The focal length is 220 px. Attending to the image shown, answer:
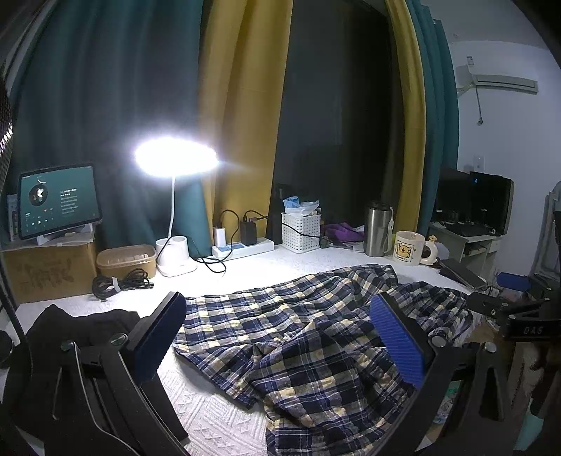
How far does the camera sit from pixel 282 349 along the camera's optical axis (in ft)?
0.727

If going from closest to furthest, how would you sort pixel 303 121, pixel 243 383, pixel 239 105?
pixel 243 383 → pixel 239 105 → pixel 303 121

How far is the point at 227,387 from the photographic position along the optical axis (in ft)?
0.662

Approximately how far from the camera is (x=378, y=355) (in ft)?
0.711

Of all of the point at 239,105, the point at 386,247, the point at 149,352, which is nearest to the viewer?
the point at 149,352

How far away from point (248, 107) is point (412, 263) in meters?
0.655

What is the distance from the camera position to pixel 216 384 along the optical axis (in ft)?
0.698

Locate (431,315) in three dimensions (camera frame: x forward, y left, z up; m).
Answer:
(0.308, -0.285, -0.159)

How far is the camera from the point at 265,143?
592 mm

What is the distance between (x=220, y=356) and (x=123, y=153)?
19.93 inches

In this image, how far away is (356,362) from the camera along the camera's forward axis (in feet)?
0.702

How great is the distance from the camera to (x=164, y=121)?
404 millimetres

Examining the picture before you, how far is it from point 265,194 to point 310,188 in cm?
21.0

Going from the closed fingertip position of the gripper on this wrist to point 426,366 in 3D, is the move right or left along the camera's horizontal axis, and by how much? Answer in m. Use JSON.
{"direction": "right", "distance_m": 0.051}

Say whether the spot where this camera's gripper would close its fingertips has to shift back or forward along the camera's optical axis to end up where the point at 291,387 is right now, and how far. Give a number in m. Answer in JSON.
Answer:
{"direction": "forward", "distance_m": 0.056}

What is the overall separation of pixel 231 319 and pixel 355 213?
746 millimetres

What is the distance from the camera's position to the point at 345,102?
0.767m

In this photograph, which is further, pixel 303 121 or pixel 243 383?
pixel 303 121

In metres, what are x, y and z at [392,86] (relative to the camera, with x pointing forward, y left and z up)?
(0.775, -0.553, 0.717)

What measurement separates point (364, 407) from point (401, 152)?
3.232 ft

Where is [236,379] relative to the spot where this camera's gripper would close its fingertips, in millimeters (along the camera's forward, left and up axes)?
(85, 54, -148)

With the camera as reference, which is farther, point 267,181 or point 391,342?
point 267,181

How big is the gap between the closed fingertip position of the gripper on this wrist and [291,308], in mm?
270

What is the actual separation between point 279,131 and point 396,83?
0.683 meters

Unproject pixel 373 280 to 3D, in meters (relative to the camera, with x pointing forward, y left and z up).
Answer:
(0.396, -0.189, -0.099)

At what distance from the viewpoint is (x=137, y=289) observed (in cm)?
39.7

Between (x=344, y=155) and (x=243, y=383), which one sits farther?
(x=344, y=155)
